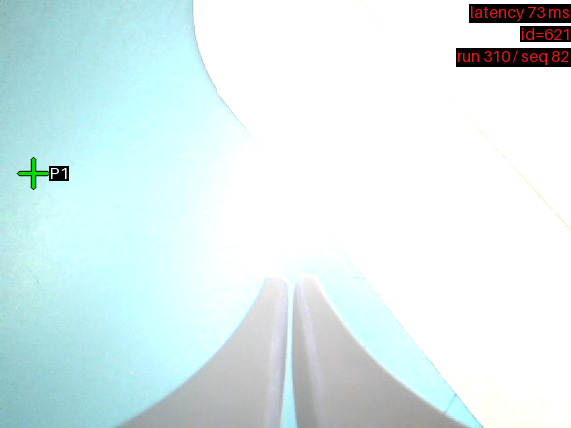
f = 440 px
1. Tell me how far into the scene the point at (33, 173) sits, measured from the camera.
Approx. 277 millimetres
